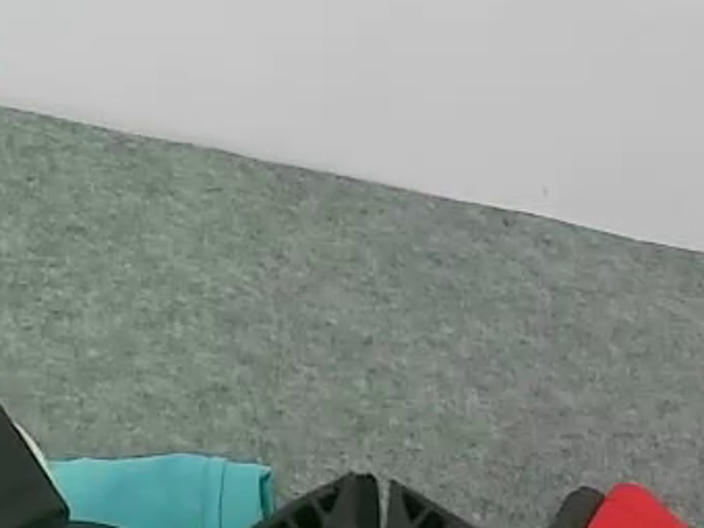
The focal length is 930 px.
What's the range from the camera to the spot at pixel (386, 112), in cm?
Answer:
61.1 centimetres
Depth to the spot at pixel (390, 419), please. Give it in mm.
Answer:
499 millimetres
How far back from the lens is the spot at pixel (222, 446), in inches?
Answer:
17.8 inches
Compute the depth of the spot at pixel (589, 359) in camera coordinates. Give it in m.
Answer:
0.590 metres
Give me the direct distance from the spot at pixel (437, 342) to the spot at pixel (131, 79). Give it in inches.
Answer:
9.4 inches
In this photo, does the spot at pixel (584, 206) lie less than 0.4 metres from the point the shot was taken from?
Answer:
nope
